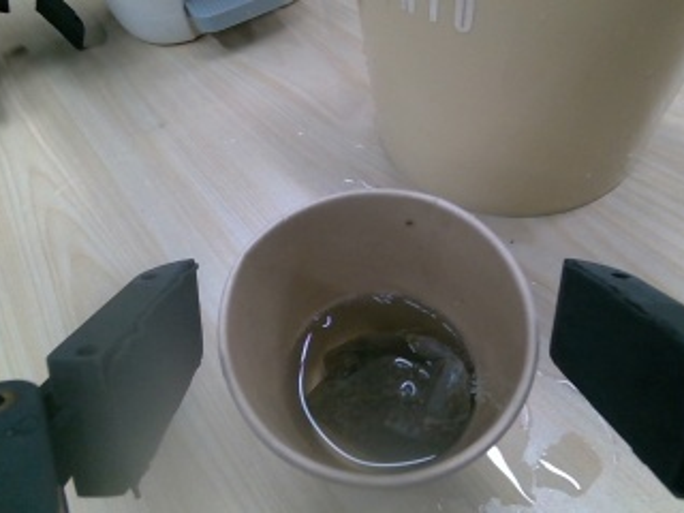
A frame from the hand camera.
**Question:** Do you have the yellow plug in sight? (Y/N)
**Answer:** N

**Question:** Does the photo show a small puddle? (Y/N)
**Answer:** Y

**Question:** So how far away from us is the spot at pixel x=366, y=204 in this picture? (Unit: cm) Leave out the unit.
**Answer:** 12.9

